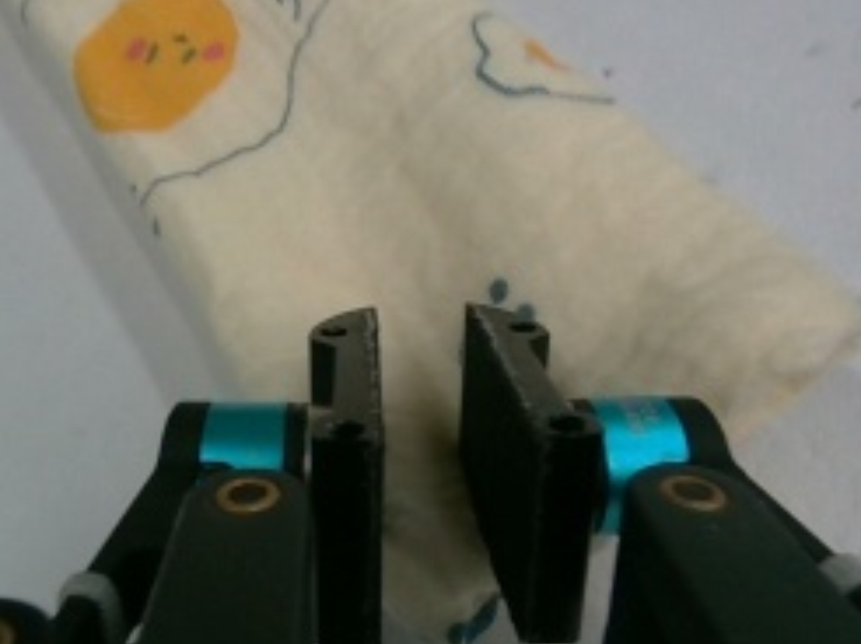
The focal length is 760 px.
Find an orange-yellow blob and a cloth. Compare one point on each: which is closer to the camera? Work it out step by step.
Orange-yellow blob: at (155, 57), depth ≈ 16.2 cm
Cloth: at (365, 155), depth ≈ 13.4 cm
Depths: 13.4 < 16.2
Closer: cloth
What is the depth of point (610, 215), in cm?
10.4
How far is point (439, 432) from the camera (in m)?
0.101
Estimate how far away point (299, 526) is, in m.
0.060
